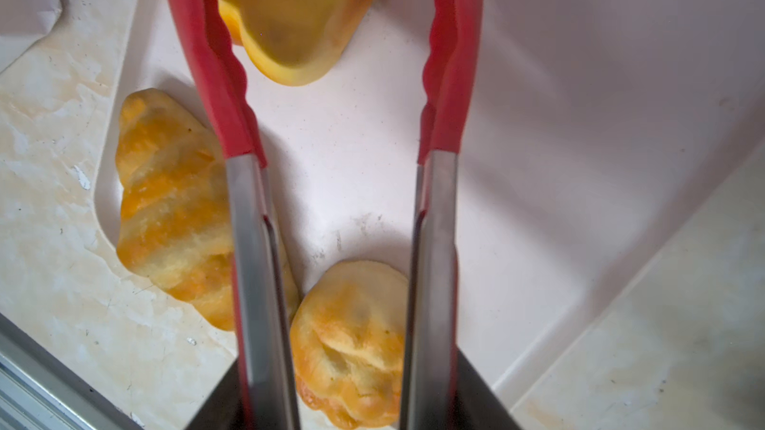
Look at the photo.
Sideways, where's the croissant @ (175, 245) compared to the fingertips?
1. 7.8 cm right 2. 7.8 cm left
2
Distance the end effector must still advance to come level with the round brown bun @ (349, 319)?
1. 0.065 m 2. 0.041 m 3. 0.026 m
2
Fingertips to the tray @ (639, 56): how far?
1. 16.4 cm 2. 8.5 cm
1
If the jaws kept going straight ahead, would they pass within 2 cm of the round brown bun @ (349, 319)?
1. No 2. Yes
1
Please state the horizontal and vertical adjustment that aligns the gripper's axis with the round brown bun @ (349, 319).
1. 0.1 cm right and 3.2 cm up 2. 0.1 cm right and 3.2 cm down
2
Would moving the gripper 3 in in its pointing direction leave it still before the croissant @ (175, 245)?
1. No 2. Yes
1
